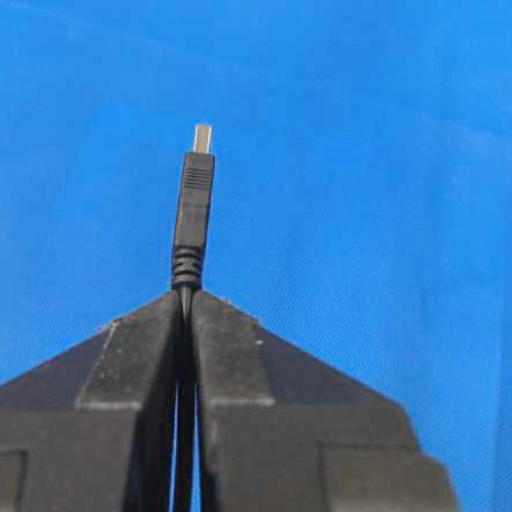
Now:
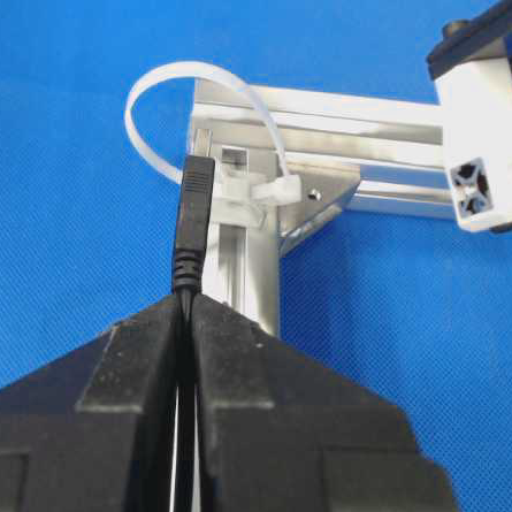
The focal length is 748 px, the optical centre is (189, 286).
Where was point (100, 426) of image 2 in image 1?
on the gripper
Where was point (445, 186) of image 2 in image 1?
out of view
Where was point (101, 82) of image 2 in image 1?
[467, 117]
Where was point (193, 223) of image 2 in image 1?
moved
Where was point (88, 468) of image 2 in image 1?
on the gripper
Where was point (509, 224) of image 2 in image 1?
out of view
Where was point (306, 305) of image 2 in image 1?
out of view
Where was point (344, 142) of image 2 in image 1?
out of view
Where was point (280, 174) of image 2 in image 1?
out of view
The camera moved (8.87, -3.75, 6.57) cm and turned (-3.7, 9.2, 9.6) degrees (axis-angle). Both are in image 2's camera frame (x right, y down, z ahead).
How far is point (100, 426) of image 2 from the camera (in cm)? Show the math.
Same point in image 1: it moves with the camera, so can't triangulate
Depth by eye ≈ 8.9 cm
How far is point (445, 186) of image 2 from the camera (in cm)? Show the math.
Same point in image 1: out of view, so can't triangulate
Depth by eye ≈ 24.8 cm
